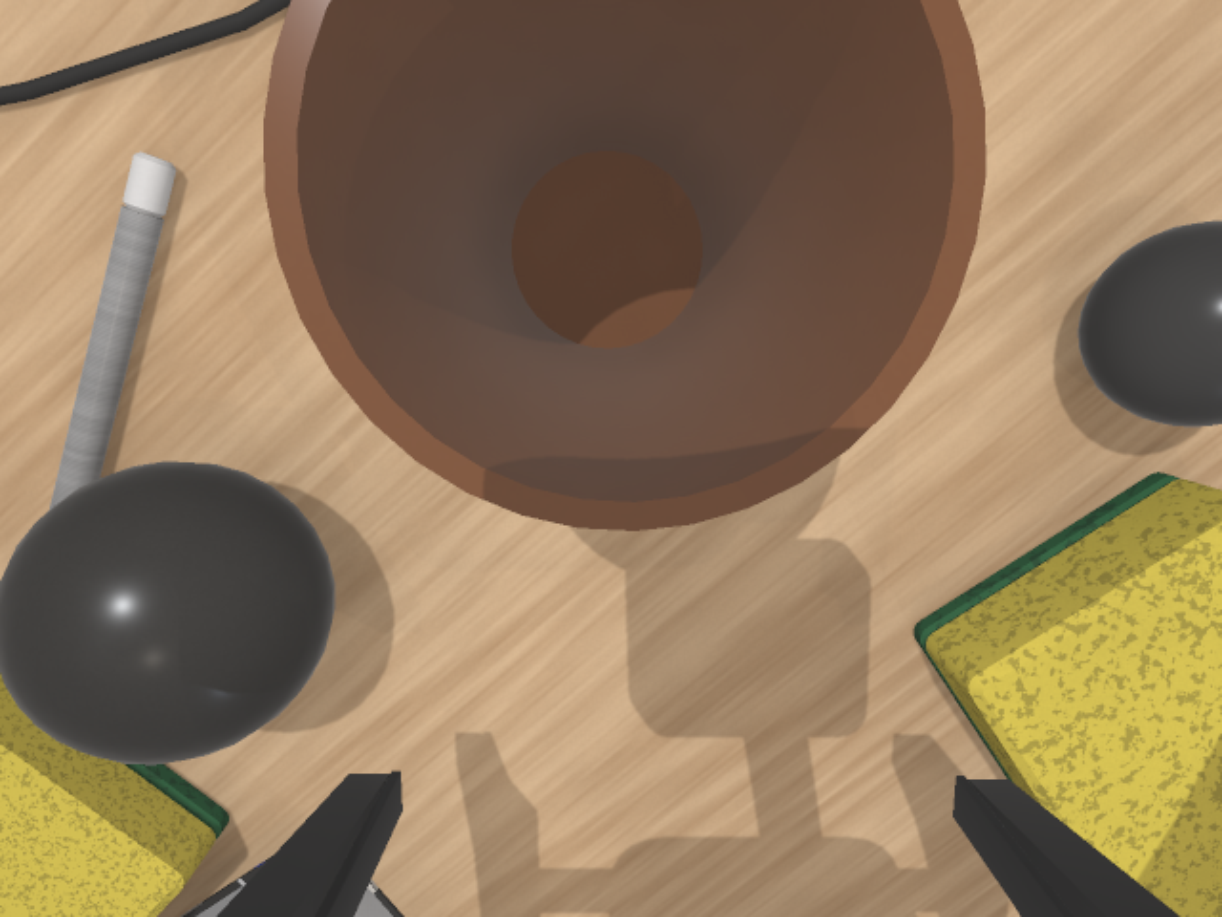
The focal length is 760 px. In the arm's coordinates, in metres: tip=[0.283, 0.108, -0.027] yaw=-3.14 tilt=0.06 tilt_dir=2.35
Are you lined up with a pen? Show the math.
Pen: pixel (115, 323)
Where the gripper would land: (653, 659)
Error right in the image ≈ -0.114 m
Error up in the image ≈ 0.079 m
Image right, in the arm's axes = (cos(yaw), sin(yaw)) = (cos(-3.14), sin(-3.14)) = (-1.000, -0.002)
Image up, in the arm's axes = (-sin(yaw), cos(yaw)) = (0.002, -1.000)
Move = error right × image right + error up × image up = -0.114 × (-1.000, -0.002) + 0.079 × (0.002, -1.000) = (0.114, -0.079) m
New position = tip + move = (0.283, 0.108) + (0.114, -0.079) = (0.397, 0.029) m
Distance to move = √(0.114² + (-0.079)²) = 0.139 m
Lined up (within 0.02 m)? 0.139 ≥ 0.02, so no
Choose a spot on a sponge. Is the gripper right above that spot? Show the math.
Sponge: pixel (1108, 681)
Where the gripper would land: (653, 659)
Error right in the image ≈ 0.090 m
Error up in the image ≈ 0.010 m, after correcting for the viewing angle (in raw pixels, the point is below the landing spot)
Image right, in the arm's axes = (cos(yaw), sin(yaw)) = (cos(-3.14), sin(-3.14)) = (-1.000, -0.002)
Image up, in the arm's axes = (-sin(yaw), cos(yaw)) = (0.002, -1.000)
Move = error right × image right + error up × image up = 0.090 × (-1.000, -0.002) + 0.010 × (0.002, -1.000) = (-0.090, -0.010) m
New position = tip + move = (0.283, 0.108) + (-0.090, -0.010) = (0.193, 0.098) m
Distance to move = √((-0.090)² + (-0.010)²) = 0.091 m
Lined up (within 0.02 m)? 0.091 ≥ 0.02, so no
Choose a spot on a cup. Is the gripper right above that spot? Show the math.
Cup: pixel (625, 234)
Where the gripper would land: (653, 659)
Error right in the image ≈ -0.008 m
Error up in the image ≈ 0.098 m
Image right, in the arm's axes = (cos(yaw), sin(yaw)) = (cos(-3.14), sin(-3.14)) = (-1.000, -0.002)
Image up, in the arm's axes = (-sin(yaw), cos(yaw)) = (0.002, -1.000)
Move = error right × image right + error up × image up = -0.008 × (-1.000, -0.002) + 0.098 × (0.002, -1.000) = (0.008, -0.098) m
New position = tip + move = (0.283, 0.108) + (0.008, -0.098) = (0.291, 0.010) m
Distance to move = √(0.008² + (-0.098)²) = 0.098 m
Lined up (within 0.02 m)? 0.098 ≥ 0.02, so no
